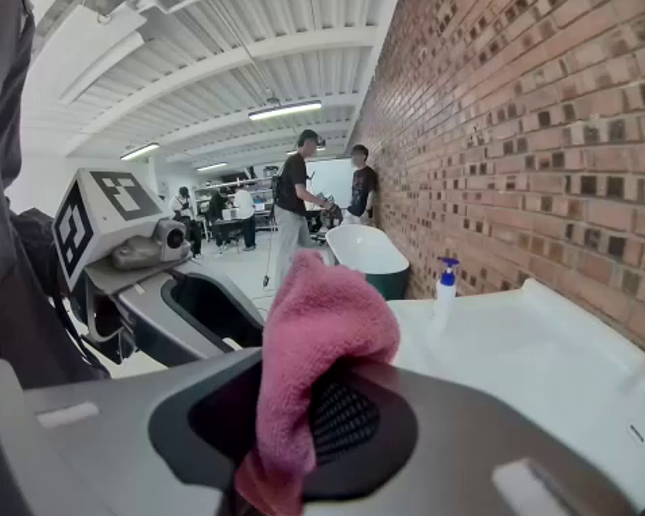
**Question:** When you look at this picture and think about how far things are from the camera, which would you say is nearer, the dispenser near (444, 281) or the point at (250, 107)? Return JSON.
**Answer:** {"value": "dispenser near (444, 281)"}

**Question:** How far is the point at (247, 228) from where the picture was taken in metres? Return JSON.
**Answer:** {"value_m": 4.4}

**Question:** Which is closer to where the photo was taken from, the point at (418, 289) or the point at (464, 241)? Return JSON.
**Answer:** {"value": "point at (464, 241)"}

